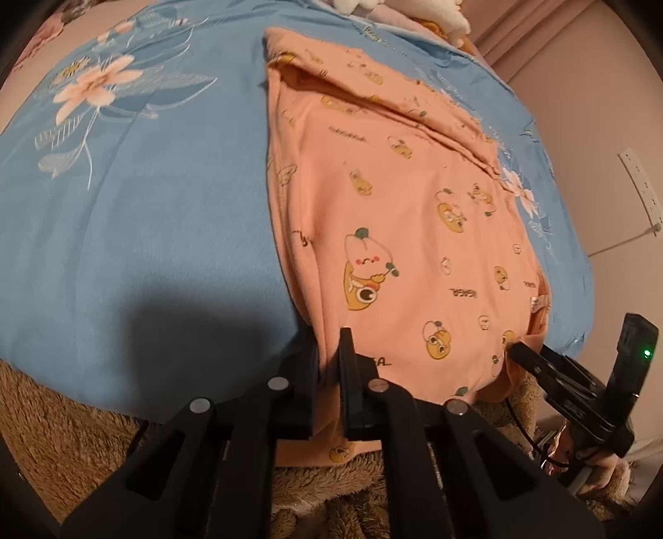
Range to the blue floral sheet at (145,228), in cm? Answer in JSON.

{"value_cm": 10}

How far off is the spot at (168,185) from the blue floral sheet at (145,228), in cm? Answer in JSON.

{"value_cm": 3}

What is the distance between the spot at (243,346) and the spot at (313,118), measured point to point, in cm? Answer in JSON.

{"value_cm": 16}

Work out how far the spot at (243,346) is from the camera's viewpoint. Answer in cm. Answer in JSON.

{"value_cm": 10}

